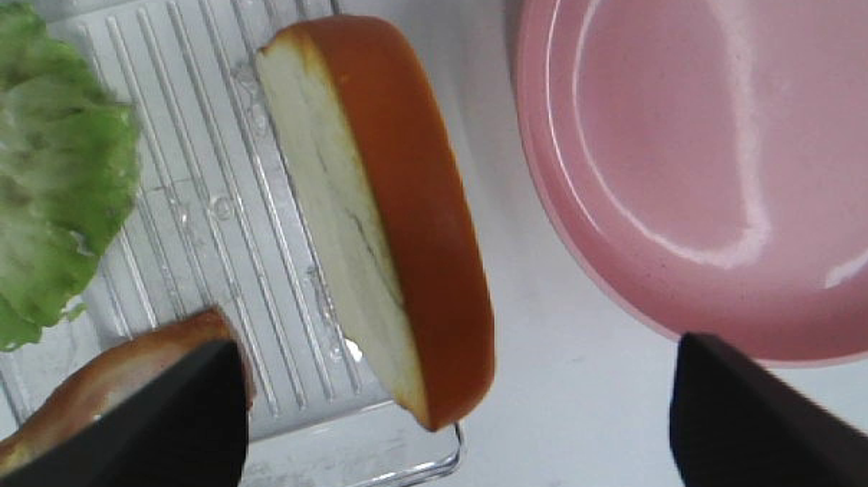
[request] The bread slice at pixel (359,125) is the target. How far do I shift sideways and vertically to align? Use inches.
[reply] left: 0.7; up: 1.5
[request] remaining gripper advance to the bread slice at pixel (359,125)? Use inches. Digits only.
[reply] 1.1
